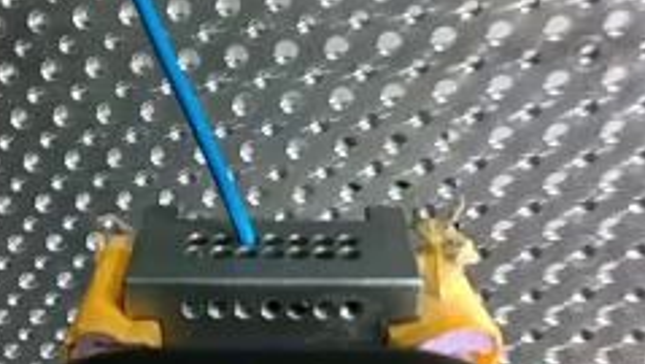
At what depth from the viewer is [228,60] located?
0.349m

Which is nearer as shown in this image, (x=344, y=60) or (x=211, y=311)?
(x=211, y=311)

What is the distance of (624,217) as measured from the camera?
348 mm

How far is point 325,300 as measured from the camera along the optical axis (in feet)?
0.396

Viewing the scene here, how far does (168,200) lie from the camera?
1.244ft

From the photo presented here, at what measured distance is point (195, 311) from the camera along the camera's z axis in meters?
0.122

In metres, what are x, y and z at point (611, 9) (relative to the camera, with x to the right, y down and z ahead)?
(0.108, -0.065, 0.319)

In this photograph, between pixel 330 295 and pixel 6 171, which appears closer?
pixel 330 295

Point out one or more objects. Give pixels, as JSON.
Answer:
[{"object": "blue cable", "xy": [165, 52]}, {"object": "grey connector", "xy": [268, 246]}]

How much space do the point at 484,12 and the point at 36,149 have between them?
21.1 centimetres

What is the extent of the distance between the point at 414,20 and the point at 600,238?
0.403 ft

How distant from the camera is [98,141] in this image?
37.3 cm

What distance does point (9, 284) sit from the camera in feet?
1.352

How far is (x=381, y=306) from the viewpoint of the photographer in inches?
4.77

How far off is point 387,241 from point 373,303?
0.042 feet

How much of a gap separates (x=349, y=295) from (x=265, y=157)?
24.5cm

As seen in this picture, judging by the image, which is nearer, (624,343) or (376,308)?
(376,308)

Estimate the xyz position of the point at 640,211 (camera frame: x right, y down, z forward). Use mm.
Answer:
(132, 13, 346)
